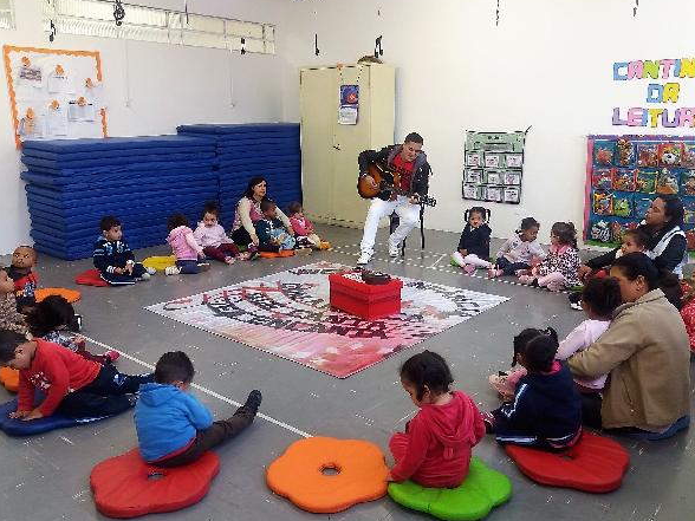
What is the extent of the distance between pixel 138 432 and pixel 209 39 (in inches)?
293

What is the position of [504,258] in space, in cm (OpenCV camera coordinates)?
(168, -3, 660)

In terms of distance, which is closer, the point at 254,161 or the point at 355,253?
the point at 355,253

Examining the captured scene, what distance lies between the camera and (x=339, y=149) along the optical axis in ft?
29.3

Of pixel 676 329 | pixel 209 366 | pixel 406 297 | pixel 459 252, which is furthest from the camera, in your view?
pixel 459 252

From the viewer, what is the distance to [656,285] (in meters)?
3.37

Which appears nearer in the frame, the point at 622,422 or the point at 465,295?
the point at 622,422

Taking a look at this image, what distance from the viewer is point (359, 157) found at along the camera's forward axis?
7.57m

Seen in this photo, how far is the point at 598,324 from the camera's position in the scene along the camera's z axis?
3314 mm

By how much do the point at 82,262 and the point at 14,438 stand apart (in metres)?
4.00

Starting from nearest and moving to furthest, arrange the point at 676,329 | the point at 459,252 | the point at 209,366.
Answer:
the point at 676,329 → the point at 209,366 → the point at 459,252

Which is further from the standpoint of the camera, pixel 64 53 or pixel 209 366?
pixel 64 53

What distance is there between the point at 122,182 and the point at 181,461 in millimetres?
5221

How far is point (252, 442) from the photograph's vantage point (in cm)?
323

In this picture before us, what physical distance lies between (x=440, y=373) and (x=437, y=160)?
257 inches

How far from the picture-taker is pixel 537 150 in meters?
7.80

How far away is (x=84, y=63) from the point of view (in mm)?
7616

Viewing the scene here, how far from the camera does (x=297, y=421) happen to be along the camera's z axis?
3.44 metres

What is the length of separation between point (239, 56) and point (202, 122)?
1.26 metres

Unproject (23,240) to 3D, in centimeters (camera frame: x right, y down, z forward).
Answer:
(-392, -24, 748)

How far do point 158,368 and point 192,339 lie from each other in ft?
5.97

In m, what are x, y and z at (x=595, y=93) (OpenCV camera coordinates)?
(2.90, -1.95, 7.24)

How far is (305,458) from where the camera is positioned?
3013 millimetres
